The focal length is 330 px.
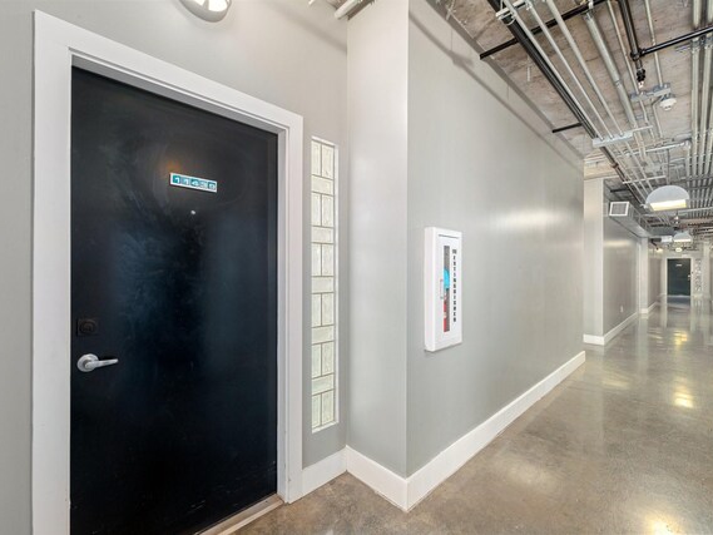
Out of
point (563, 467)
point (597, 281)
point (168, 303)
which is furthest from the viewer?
point (597, 281)

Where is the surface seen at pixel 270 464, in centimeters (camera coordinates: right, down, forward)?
(-54, 122, 202)

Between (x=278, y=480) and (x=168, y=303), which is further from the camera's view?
(x=278, y=480)

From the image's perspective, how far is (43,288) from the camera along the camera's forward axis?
3.98ft

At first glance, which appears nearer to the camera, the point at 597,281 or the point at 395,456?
the point at 395,456

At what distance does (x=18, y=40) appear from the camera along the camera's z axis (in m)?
1.18

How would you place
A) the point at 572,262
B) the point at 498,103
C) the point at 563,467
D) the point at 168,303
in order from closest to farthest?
the point at 168,303
the point at 563,467
the point at 498,103
the point at 572,262

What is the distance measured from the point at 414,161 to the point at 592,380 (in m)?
4.24

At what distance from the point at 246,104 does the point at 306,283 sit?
108 cm

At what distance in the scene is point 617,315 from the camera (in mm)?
7997

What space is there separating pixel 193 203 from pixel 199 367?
0.87m

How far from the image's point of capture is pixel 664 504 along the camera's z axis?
2088 millimetres

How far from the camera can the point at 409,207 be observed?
2.02m

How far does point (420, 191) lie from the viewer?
83.1 inches

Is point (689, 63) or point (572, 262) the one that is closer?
point (689, 63)

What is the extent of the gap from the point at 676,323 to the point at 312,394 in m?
11.6

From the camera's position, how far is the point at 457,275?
7.87ft

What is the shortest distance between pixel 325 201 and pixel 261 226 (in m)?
0.48

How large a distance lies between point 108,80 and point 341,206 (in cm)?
138

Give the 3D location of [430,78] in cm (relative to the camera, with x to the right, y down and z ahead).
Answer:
(49, -125, 219)

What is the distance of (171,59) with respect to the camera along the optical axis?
60.5 inches

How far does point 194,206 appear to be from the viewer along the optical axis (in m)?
1.70

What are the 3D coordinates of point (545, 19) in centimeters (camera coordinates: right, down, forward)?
(139, -183, 247)
